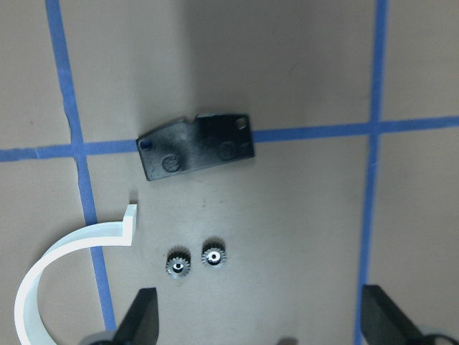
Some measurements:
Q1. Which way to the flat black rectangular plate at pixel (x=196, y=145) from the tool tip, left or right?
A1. left

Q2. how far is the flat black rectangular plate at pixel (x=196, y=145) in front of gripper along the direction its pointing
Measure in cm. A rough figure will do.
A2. around 11 cm

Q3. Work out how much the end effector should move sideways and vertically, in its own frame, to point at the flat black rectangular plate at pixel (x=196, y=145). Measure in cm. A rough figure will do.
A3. 4 cm to the left; 7 cm up

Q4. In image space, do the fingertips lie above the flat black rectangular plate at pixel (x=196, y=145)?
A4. no

